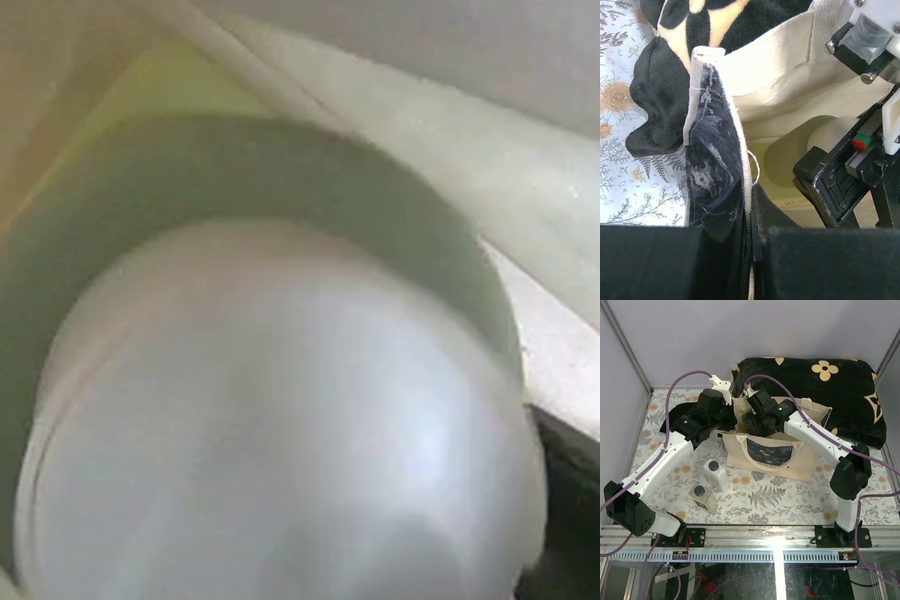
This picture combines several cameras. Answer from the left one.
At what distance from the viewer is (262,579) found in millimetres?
107

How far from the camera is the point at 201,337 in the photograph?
104 mm

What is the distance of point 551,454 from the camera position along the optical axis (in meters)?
0.128

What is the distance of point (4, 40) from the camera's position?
276 mm

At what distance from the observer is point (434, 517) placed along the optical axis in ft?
0.344

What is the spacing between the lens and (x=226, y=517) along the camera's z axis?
4.14 inches

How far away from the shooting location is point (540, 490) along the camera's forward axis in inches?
4.40

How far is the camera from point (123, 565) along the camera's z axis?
10.6 centimetres

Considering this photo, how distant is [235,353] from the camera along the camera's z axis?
0.339 feet
